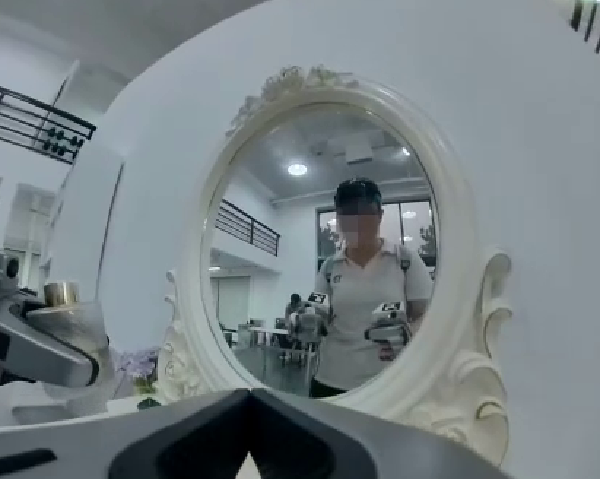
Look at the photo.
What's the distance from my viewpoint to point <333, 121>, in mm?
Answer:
The camera is 442 millimetres from point <333, 121>.
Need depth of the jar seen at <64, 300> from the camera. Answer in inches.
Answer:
The camera is 4.1 inches from the jar seen at <64, 300>.
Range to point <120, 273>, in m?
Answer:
I'd say 0.697 metres.
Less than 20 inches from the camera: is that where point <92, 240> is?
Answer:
no
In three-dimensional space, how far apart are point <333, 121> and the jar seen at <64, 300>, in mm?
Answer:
About 501 millimetres apart.
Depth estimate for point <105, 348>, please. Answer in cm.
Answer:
I'd say 11.4 centimetres.
